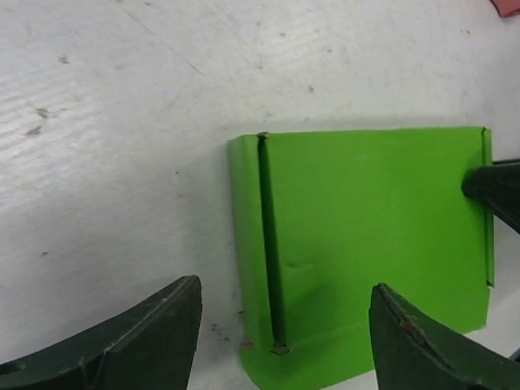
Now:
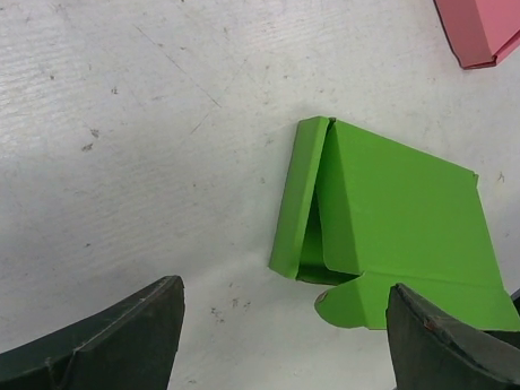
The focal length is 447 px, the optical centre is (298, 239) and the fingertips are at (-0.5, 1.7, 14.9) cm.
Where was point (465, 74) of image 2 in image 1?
[505, 22]
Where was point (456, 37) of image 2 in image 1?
out of view
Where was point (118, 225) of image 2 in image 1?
[82, 227]
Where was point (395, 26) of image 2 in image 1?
out of view
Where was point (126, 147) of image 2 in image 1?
[84, 129]
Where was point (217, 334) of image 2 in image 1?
[222, 356]
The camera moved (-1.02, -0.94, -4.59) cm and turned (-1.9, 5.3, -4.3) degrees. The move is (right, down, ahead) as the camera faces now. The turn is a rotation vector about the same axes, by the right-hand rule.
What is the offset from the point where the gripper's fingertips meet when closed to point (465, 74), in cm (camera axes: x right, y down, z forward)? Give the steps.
Match in image 1: (505, 22)
Lens distortion: small
With the camera's turn undone = (505, 22) rotated by (1.9, -5.3, 4.3) degrees = (475, 27)
Shift in y = 27 - 74 = -47 px
Pixels from centre = 27 - 239 = -212 px
Depth = (focal length * move down - pixels from centre * move ahead) / shift = (447 * (-0.94) - (-212) * (-4.59)) / (-47) = (-420.18 - 973.08) / (-47) = -1393.26 / (-47) = 29.6 cm
Right of the camera: about 11.2 cm
Down from the camera: about -11.1 cm
Offset = (right, down, depth) - fingertips = (11.2, -11.1, 29.6) - (-0.5, 1.7, 14.9) = (11.7, -12.8, 14.7) cm
If I closed now, would that point be between the fingertips? no
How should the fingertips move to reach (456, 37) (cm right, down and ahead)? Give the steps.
Match in image 1: out of view, so can't triangulate
Estimated depth: about 28.2 cm
Right of the camera: about 10.1 cm
Down from the camera: about -12.9 cm
Offset = (right, down, depth) - fingertips = (10.1, -12.9, 28.2) - (-0.5, 1.7, 14.9) = (10.6, -14.6, 13.3) cm
If I closed now, would that point be between the fingertips? no
